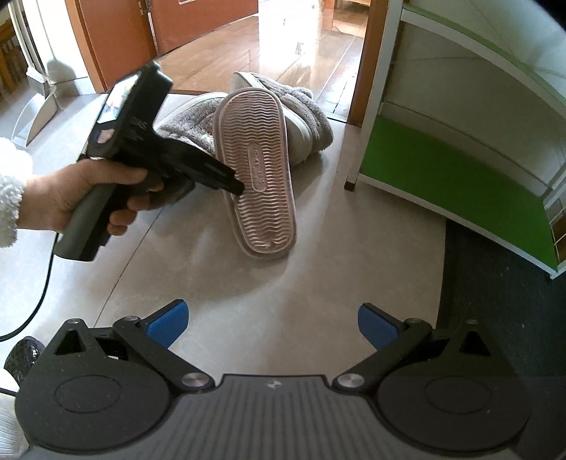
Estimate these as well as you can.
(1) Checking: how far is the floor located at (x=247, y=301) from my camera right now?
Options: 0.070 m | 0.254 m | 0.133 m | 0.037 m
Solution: 0.254 m
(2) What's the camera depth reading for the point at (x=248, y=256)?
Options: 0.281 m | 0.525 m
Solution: 0.281 m
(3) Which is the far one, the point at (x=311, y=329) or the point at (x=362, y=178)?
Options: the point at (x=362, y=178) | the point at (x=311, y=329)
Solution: the point at (x=362, y=178)
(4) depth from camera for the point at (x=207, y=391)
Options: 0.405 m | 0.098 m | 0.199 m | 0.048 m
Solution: 0.048 m
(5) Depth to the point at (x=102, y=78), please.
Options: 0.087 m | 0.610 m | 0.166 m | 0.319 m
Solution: 0.610 m
